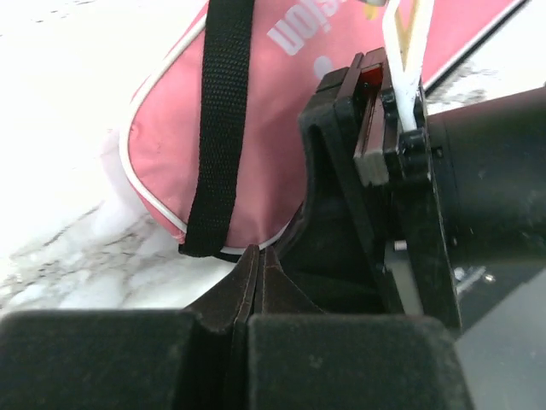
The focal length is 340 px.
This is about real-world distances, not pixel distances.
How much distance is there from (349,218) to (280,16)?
0.104 meters

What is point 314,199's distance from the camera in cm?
12.4

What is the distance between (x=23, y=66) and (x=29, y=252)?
0.076m

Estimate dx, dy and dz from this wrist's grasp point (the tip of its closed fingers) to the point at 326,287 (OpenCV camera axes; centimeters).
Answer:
(3.0, 1.7, 0.3)

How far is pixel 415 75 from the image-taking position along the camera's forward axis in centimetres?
8.9

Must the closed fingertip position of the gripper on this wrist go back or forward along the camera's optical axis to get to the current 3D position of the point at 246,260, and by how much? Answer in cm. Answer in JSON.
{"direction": "back", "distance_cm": 3.0}

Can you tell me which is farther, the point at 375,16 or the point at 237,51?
the point at 375,16

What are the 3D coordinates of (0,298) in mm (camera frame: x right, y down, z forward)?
(-117, 38, 141)

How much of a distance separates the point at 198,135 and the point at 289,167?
0.046 metres

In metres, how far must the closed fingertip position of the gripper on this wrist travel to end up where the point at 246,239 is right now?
0.021

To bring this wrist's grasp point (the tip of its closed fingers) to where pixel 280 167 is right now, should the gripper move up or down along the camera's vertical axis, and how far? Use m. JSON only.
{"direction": "up", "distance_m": 0.039}

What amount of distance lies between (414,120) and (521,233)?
1.82 inches

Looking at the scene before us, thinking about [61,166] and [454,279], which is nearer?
[454,279]

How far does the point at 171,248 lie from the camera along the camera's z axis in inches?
6.77

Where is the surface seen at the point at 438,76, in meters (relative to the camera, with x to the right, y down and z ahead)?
(0.118, -0.096, 0.239)

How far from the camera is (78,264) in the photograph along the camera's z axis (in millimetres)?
152

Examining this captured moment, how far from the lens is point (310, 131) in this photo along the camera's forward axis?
10.3cm

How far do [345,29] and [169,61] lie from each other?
0.092 m

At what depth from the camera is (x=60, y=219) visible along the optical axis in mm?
145

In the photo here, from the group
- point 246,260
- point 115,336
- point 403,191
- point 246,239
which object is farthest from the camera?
point 246,239

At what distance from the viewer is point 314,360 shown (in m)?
0.031

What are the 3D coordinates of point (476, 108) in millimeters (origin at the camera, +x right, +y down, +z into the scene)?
(66, -33, 108)

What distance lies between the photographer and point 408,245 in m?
0.102

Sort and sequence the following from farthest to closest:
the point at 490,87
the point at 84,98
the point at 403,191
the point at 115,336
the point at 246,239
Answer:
the point at 490,87 > the point at 246,239 > the point at 84,98 > the point at 403,191 > the point at 115,336

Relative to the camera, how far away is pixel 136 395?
1.14 inches

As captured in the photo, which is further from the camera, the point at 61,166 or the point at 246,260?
the point at 61,166

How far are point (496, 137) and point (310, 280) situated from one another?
0.093 m
